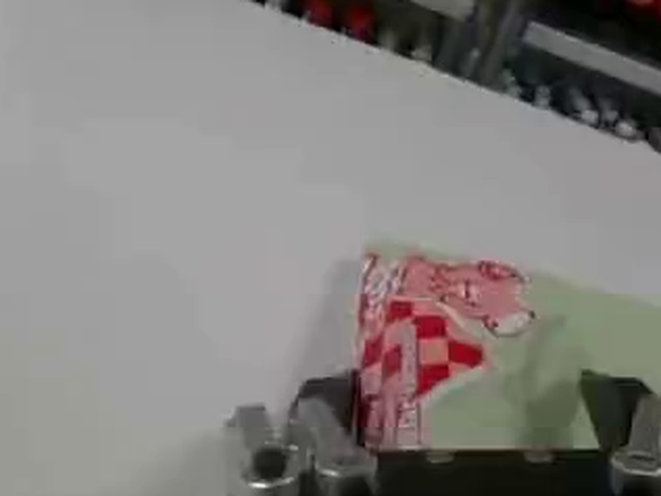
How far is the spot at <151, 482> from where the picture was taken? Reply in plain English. It's 0.193 m away.
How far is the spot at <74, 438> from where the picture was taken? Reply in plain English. It's 0.199 m away.
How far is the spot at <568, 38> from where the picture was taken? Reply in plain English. It's 1.197 m away.
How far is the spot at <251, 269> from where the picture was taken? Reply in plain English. It's 0.280 m away.
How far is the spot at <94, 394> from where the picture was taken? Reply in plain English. It's 0.212 m away.
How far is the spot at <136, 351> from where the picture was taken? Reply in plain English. It's 0.230 m away.
